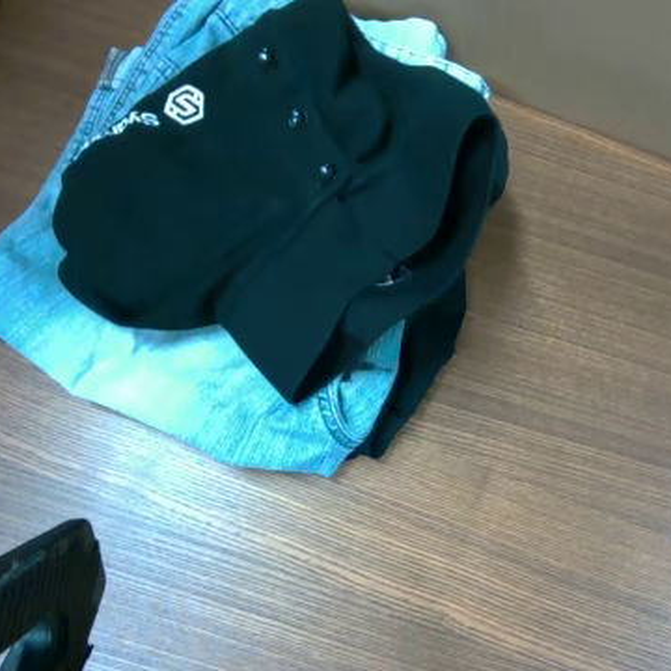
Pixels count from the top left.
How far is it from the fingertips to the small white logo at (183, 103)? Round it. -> About 33 centimetres.
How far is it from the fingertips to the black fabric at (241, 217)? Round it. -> About 28 centimetres.
